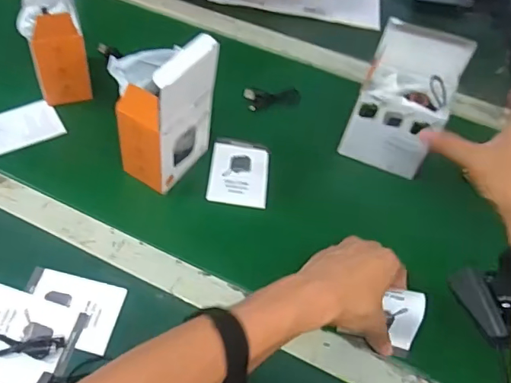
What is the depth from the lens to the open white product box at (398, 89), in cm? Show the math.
Edge pixels: (434, 30), (379, 170)
Physical size parallel to the image plane ≈ 18.2 cm
Size in the image = √((434 - 379)² + (170 - 30)²) = 150 px
Focal length ≈ 490 px
Depth = focal length · physical size / size in the image = 490 · 18.2 / 150 = 59.5 cm
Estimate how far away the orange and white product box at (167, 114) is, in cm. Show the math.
Edge pixels: (181, 47), (164, 194)
Physical size parallel to the image plane ≈ 17.1 cm
Size in the image = √((181 - 164)² + (194 - 47)²) = 148 px
Depth = focal length · physical size / size in the image = 490 · 17.1 / 148 = 56.6 cm
